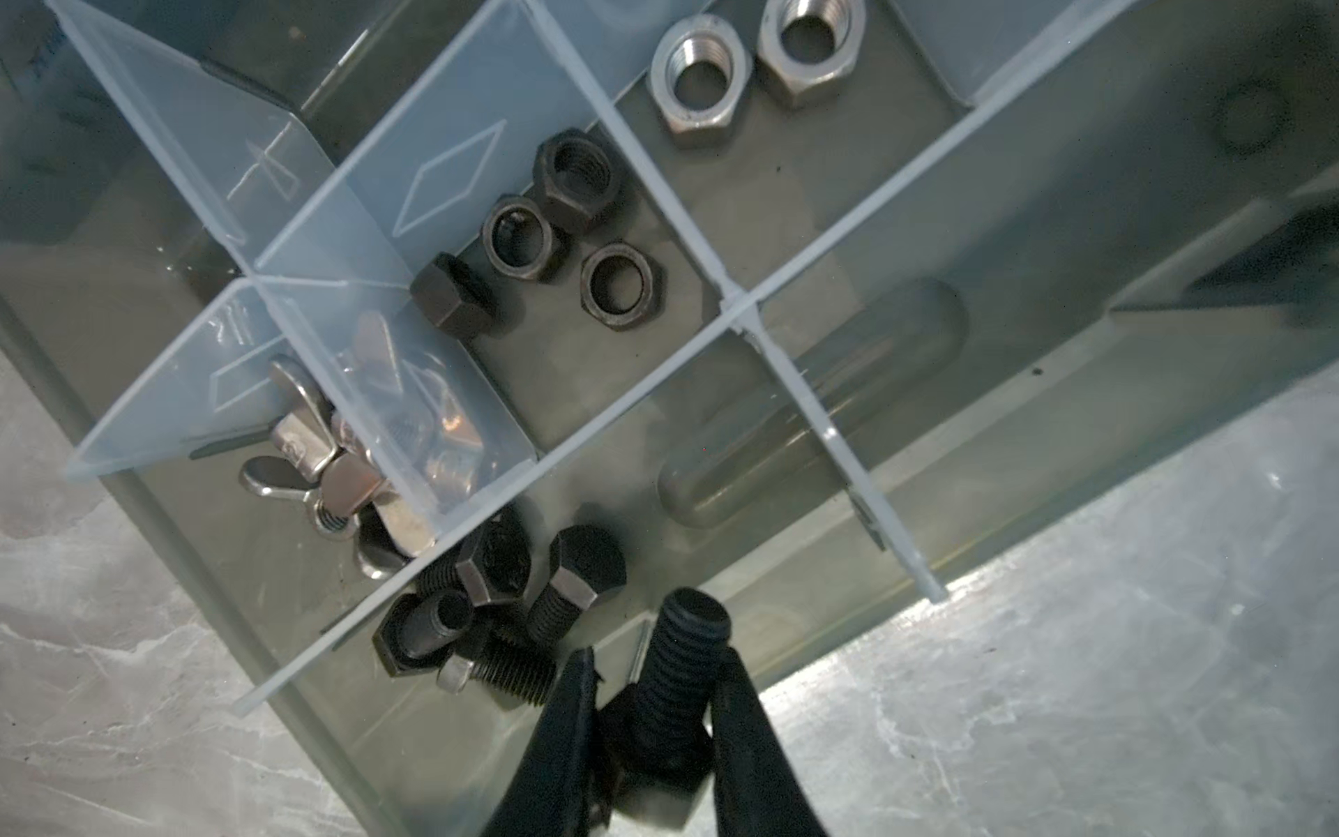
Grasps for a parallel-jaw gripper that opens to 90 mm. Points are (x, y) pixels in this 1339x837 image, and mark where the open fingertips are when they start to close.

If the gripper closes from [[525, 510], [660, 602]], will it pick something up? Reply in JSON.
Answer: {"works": false, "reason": "blocked"}

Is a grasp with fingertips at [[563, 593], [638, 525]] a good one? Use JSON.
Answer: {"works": true}

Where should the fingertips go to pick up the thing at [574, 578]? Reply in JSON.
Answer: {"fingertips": [[555, 596], [632, 503]]}

